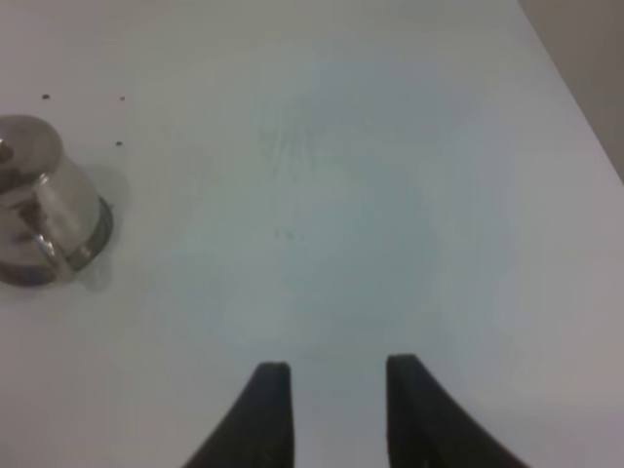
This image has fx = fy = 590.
point (x=377, y=366) distance from viewpoint = 399 millimetres
depth reading for point (x=292, y=208) = 479 millimetres
camera proximity point (x=12, y=349) vs point (x=421, y=36) = point (x=12, y=349)
